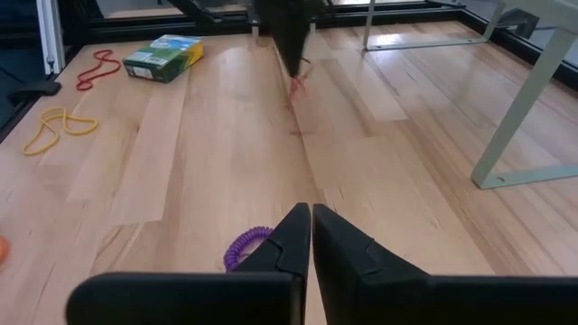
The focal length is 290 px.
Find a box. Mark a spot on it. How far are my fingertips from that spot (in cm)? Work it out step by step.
Where the fingertips would meet: at (315, 214), depth ≈ 10.9 cm
Box: at (161, 60), depth ≈ 41.2 cm
Forward = object depth - fingertip depth = 41.2 - 10.9 = 30.3 cm
Right of the fingertips ≈ -18.8 cm
Down from the fingertips ≈ -16.7 cm
Straight-line distance = √(forward² + right² + down²) = √(30.3² + (-18.8)² + (-16.7)²) = 39.4 cm
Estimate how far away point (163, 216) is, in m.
0.252
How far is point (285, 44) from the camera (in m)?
0.312
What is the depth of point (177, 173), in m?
0.289
